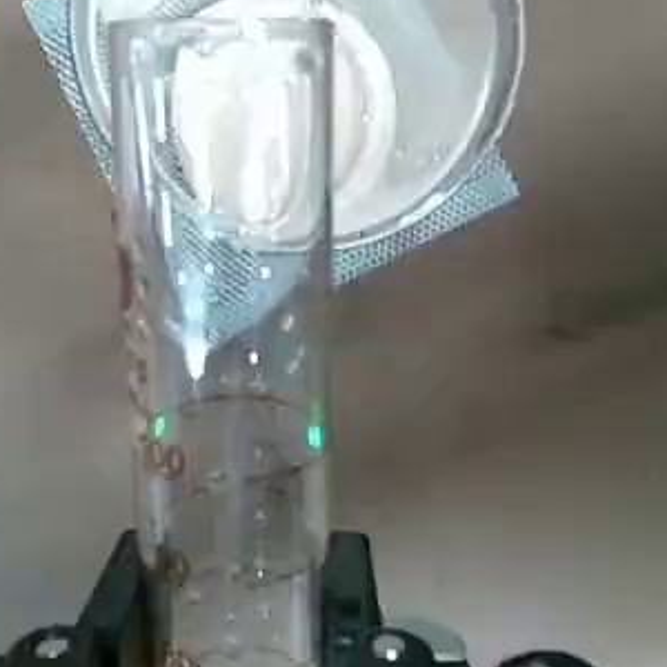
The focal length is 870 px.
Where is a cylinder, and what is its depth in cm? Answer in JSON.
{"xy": [223, 105], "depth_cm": 12.0}
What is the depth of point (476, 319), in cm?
43.4
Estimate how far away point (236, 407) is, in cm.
12.9
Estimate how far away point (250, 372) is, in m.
0.128
